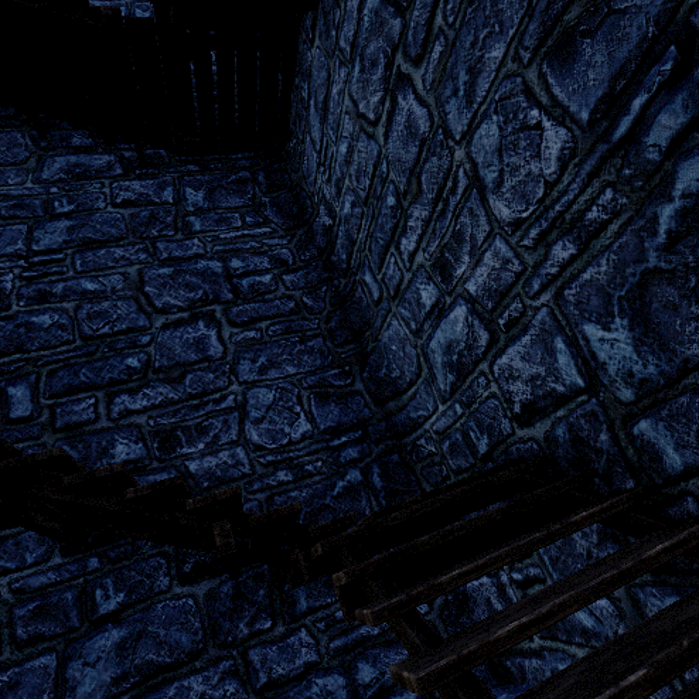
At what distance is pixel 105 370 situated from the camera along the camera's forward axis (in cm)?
531

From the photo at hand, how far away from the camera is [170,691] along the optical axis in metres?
3.99

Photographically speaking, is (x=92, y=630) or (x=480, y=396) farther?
(x=92, y=630)

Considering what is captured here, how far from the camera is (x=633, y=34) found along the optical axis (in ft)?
6.74

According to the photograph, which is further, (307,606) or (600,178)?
(307,606)

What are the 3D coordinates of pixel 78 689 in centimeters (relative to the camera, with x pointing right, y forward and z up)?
(-229, 389, -288)

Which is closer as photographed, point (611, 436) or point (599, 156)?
point (599, 156)

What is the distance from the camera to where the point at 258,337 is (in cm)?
589

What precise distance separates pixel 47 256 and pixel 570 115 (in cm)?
617

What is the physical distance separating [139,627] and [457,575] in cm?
355

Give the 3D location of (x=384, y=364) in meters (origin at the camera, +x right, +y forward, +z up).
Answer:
(0.43, 5.59, -0.18)

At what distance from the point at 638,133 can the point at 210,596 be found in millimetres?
4903

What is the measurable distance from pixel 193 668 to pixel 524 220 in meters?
4.63

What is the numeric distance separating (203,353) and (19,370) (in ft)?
6.41

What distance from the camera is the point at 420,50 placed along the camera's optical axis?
11.7ft

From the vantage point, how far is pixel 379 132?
445cm

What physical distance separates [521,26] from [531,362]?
2.07m

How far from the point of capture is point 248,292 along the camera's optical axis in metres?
6.22

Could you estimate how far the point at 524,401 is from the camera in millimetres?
3313

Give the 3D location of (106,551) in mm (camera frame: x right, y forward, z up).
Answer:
(-2338, 4420, -1942)

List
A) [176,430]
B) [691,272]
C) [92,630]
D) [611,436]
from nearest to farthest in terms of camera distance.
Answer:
[691,272]
[611,436]
[92,630]
[176,430]

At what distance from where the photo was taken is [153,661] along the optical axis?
4068 mm

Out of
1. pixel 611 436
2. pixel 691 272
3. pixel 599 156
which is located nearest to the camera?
pixel 691 272
